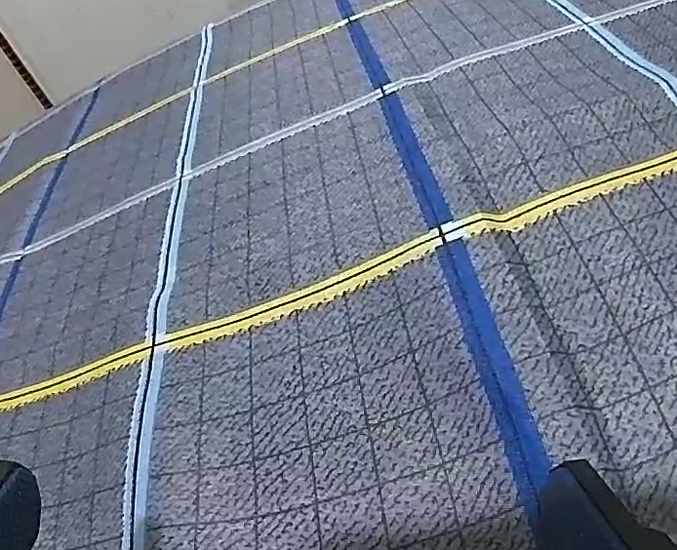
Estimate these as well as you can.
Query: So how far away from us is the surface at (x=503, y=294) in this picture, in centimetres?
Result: It's about 16 cm away.
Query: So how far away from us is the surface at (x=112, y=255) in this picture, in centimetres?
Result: It's about 26 cm away.
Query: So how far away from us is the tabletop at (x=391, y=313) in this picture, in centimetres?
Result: It's about 17 cm away.
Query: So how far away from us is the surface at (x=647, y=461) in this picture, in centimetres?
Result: It's about 11 cm away.
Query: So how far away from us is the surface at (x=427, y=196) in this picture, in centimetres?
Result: It's about 20 cm away.
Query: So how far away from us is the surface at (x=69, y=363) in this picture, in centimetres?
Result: It's about 22 cm away.
